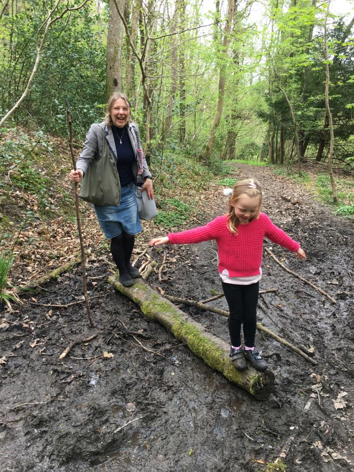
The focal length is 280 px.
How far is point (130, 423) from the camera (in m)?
2.269
